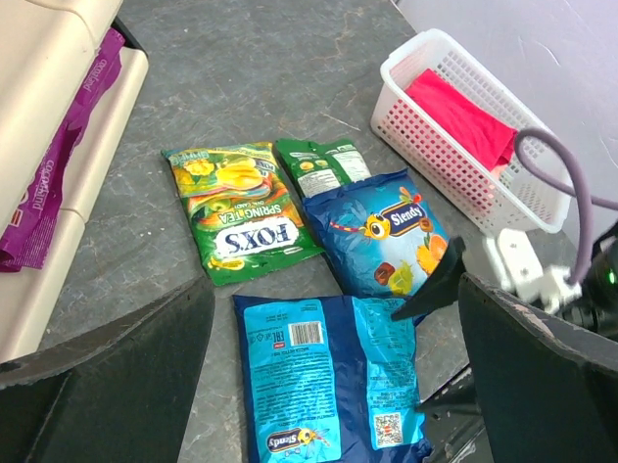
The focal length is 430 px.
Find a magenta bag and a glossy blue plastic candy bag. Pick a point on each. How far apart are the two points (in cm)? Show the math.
Magenta bag: at (23, 247), depth ≈ 30.9 cm
Glossy blue plastic candy bag: at (331, 394), depth ≈ 38.5 cm
Gap across the image ≈ 26.5 cm
Depth gap = 38.5 − 30.9 = 7.6 cm
Straight-line distance = √(gap across the image² + depth gap²) = √(26.5² + 7.6²) = 27.6 cm
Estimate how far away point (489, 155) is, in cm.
72.1
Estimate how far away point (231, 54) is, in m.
0.609
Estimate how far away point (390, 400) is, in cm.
41.3
